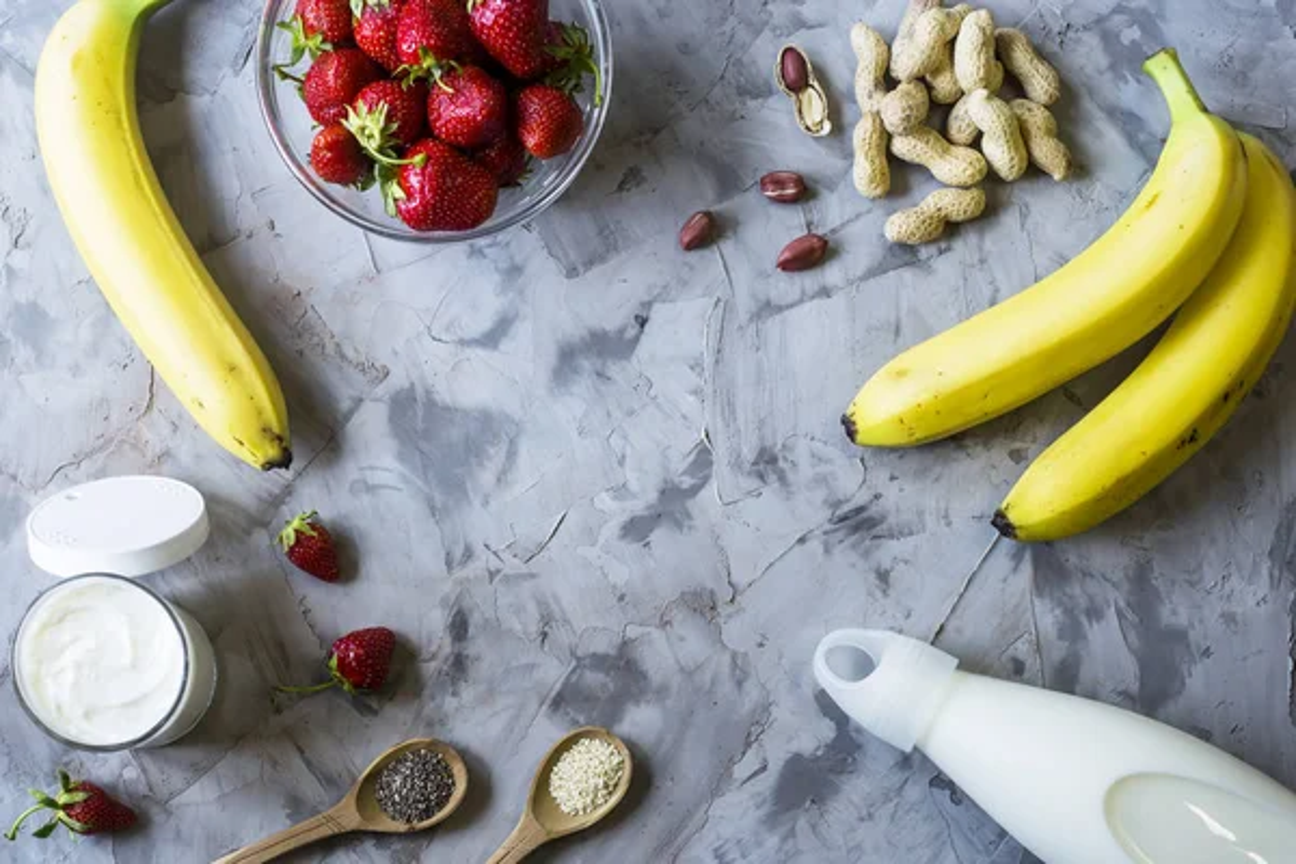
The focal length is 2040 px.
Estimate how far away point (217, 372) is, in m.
0.745
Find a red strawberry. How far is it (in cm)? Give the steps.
Pixel: (357, 662)
Edge pixels: (284, 692), (394, 640)
Apparent span = sqrt((394 - 284)^2 + (692 - 640)^2) = 122 px
True span ≈ 4.5 cm
Depth = focal length * true span / apparent span = 2040 * 4.5 / 122 = 75.2 cm
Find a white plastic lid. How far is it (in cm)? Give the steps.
Pixel: (117, 528)
Edge pixels: (29, 538), (206, 515)
Apparent span = sqrt((206 - 29)^2 + (538 - 515)^2) = 178 px
True span ≈ 6.5 cm
Depth = focal length * true span / apparent span = 2040 * 6.5 / 178 = 74.5 cm
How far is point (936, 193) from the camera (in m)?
0.771
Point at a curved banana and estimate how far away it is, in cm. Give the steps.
Pixel: (1072, 292)
Edge pixels: (860, 443), (1240, 150)
Apparent span = sqrt((1240 - 860)^2 + (443 - 150)^2) = 480 px
True span ≈ 17.3 cm
Depth = focal length * true span / apparent span = 2040 * 17.3 / 480 = 73.5 cm
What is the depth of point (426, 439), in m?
0.777
